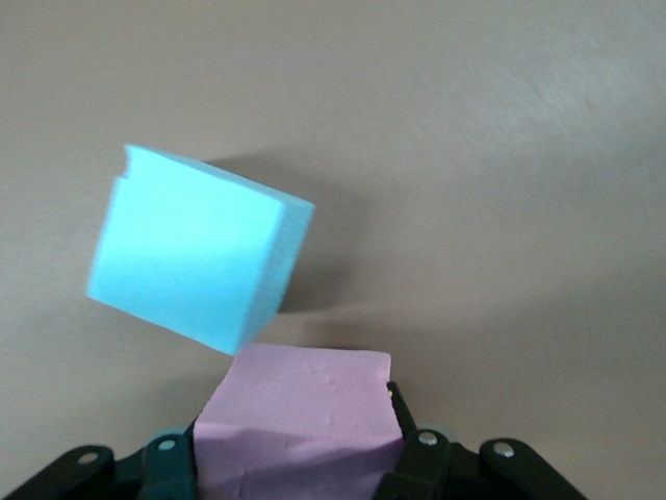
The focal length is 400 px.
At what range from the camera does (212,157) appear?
0.643ft

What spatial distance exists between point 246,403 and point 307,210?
91 mm

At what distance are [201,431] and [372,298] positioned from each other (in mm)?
106

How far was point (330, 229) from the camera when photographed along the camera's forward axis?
19.3cm

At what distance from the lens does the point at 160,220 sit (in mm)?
140

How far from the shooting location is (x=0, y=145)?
0.208 m

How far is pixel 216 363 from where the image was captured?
0.207 meters

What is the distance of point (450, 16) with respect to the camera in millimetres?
177

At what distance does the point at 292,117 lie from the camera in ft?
0.622

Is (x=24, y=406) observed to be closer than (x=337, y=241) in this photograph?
No

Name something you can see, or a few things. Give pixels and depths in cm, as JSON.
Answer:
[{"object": "pale pink block", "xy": [298, 421], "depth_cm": 10.8}]

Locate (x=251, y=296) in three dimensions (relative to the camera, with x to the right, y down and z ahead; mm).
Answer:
(-29, 15, 140)

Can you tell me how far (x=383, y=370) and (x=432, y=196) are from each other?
85 mm

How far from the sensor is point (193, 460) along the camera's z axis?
4.33 inches

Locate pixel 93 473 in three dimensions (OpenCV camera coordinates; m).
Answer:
(-0.060, 0.055, 0.098)

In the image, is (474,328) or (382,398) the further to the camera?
(474,328)

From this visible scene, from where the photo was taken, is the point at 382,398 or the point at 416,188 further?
the point at 416,188

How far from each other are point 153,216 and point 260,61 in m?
0.095
